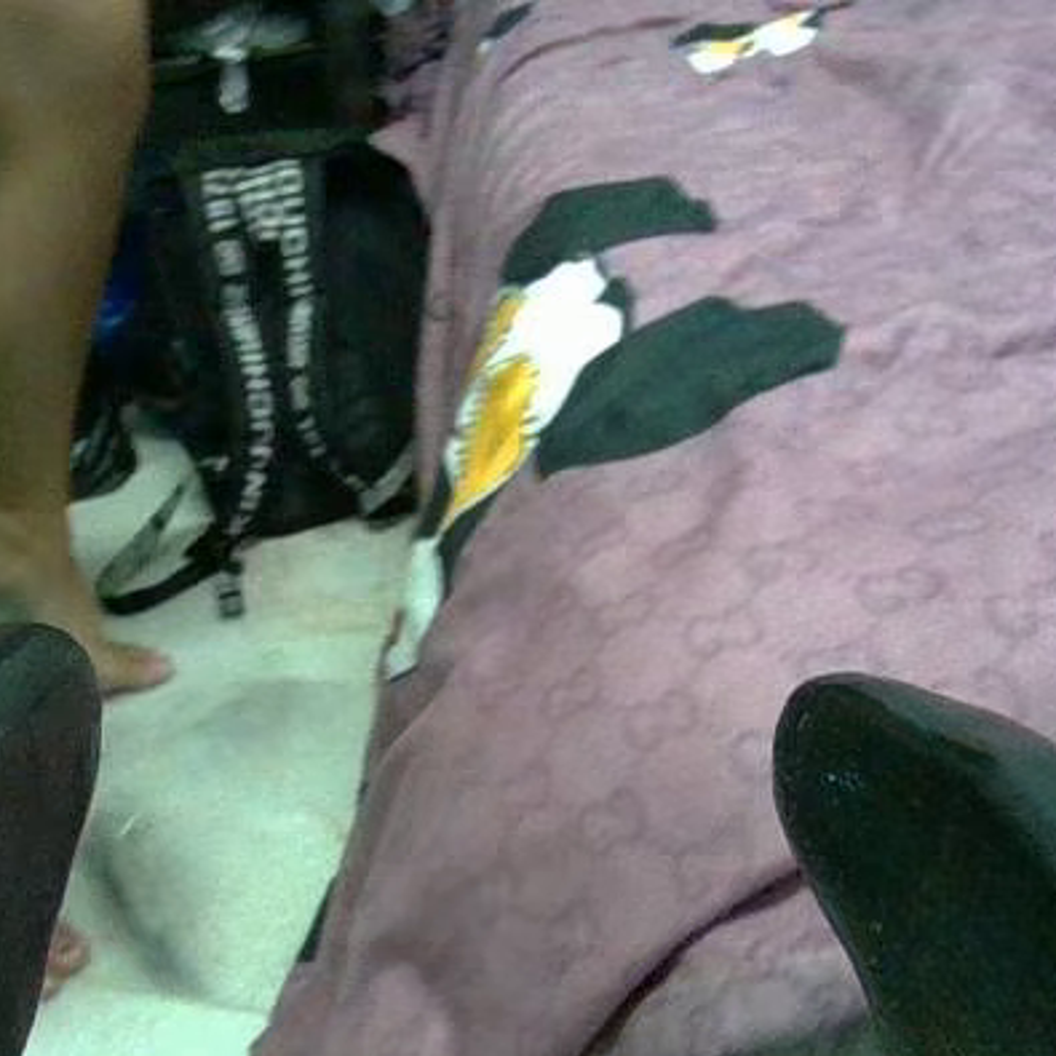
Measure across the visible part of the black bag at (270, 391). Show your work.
True size ≈ 37.0 cm
Edge pixels: (255, 538), (298, 134)
Size in the image = sqrt((298 - 255)^2 + (538 - 134)^2) = 406 px
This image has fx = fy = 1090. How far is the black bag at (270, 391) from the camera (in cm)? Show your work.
Depth = focal length * true size / size in the image = 1090 * 37.0 / 406 = 99.3 cm
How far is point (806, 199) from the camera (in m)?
0.443
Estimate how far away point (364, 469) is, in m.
1.032
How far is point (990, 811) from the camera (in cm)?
7.0
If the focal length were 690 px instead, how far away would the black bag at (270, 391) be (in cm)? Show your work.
Depth = focal length * true size / size in the image = 690 * 37.0 / 406 = 62.9 cm
